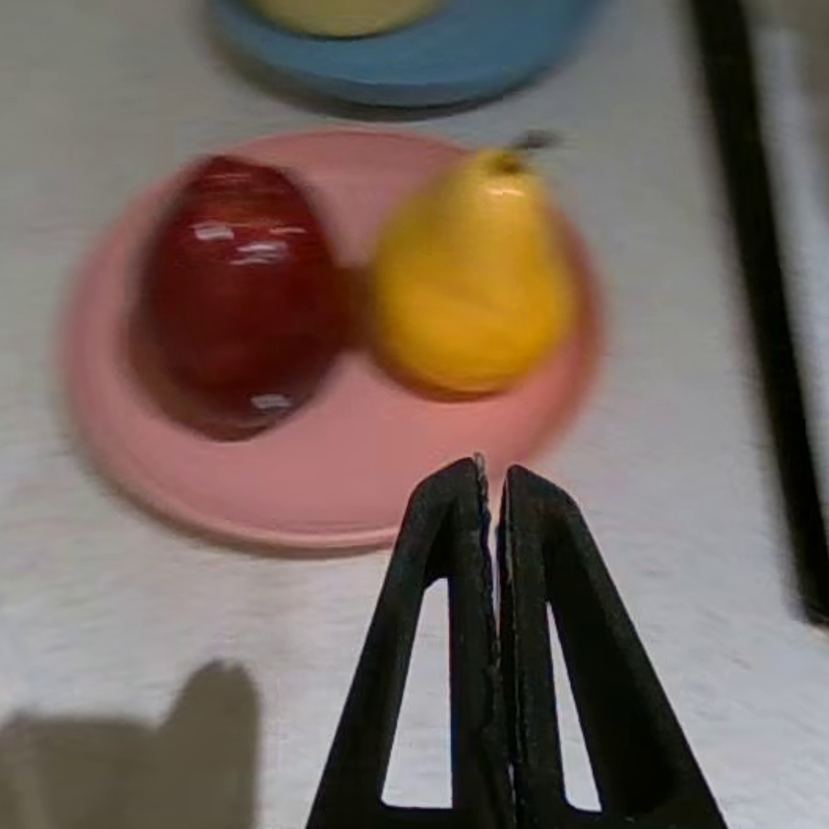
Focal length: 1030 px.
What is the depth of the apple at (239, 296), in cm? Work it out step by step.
True size ≈ 7.7 cm
Edges: (183, 183), (295, 407)
Size in pixels = sqrt((295 - 183)^2 + (407 - 183)^2) = 250 px
Depth = focal length * true size / size in pixels = 1030 * 7.7 / 250 = 31.7 cm
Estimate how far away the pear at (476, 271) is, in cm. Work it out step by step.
True size ≈ 6.4 cm
Edges: (372, 295), (564, 252)
Size in pixels = sqrt((564 - 372)^2 + (295 - 252)^2) = 197 px
Depth = focal length * true size / size in pixels = 1030 * 6.4 / 197 = 33.5 cm
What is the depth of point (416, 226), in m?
0.322
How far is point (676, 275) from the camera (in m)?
0.390
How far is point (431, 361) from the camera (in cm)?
34.5
